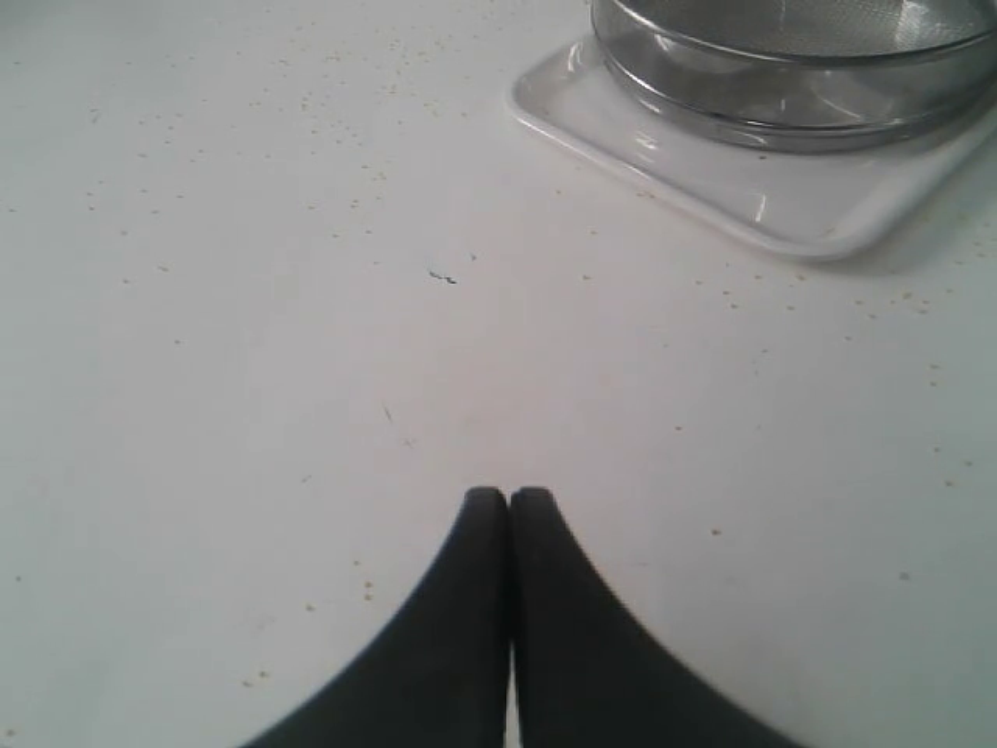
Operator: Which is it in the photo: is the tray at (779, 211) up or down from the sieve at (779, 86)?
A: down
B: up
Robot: A: down
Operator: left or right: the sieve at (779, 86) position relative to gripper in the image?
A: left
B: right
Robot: B: right
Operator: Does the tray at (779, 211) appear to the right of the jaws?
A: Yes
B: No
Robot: A: Yes
